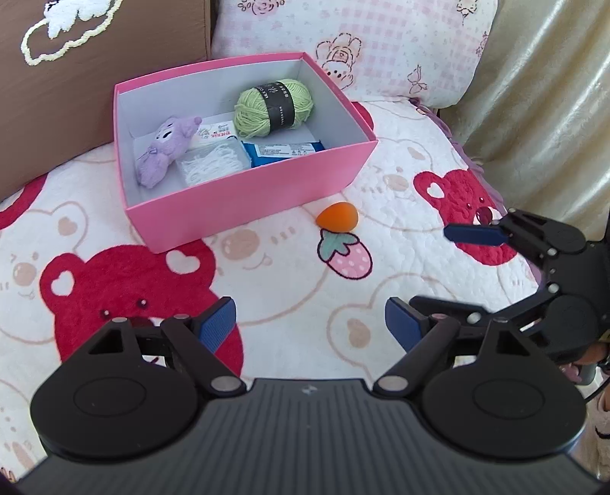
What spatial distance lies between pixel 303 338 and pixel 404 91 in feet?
1.744

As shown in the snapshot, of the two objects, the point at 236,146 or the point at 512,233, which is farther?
the point at 236,146

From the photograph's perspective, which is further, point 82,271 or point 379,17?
point 379,17

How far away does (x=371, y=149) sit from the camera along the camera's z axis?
32.6 cm

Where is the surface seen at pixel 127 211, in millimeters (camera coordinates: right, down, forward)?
(-154, -20, 209)

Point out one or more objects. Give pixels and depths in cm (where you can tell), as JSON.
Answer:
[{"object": "pink box", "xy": [244, 198], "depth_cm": 29.4}, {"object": "blue packet", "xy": [284, 151]}]

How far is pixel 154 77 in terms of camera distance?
11.37 inches

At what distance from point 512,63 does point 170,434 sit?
93.7 cm

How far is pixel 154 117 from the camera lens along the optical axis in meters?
0.347

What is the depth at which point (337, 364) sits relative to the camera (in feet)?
0.969

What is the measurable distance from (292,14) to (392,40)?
0.700ft

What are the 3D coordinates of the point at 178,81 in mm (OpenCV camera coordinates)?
(-174, -208, 316)

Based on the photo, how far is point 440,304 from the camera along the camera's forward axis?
0.164 m

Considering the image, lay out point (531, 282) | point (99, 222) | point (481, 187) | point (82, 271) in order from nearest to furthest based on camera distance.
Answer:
point (82, 271) < point (99, 222) < point (531, 282) < point (481, 187)

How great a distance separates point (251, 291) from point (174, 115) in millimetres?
281

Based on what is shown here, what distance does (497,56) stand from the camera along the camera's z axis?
556mm

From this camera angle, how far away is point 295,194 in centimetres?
34.4

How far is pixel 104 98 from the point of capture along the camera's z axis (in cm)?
27.3
